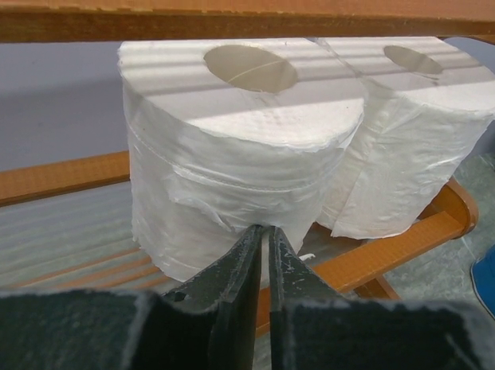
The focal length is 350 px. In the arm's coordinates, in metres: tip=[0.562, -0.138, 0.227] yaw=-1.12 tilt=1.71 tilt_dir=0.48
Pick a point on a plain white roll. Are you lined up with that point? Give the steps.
Plain white roll: pixel (243, 107)
Spot straight below the gripper: (264, 233)
Offset right in the image ≈ -0.018 m
Offset up in the image ≈ 0.014 m
Image right, in the arm's axes = (cos(yaw), sin(yaw)) = (cos(-1.12), sin(-1.12)) = (0.436, -0.900)
Image up, in the arm's axes = (-sin(yaw), cos(yaw)) = (0.900, 0.436)
Move = offset right × image right + offset up × image up = -0.018 × (0.436, -0.900) + 0.014 × (0.900, 0.436) = (0.005, 0.022) m
Target = tip + move = (0.562, -0.138) + (0.005, 0.022) = (0.567, -0.116) m
Length of the move = √(0.005² + 0.022²) = 0.023 m
Lined up (within 0.02 m)? 0.023 ≥ 0.02, so no
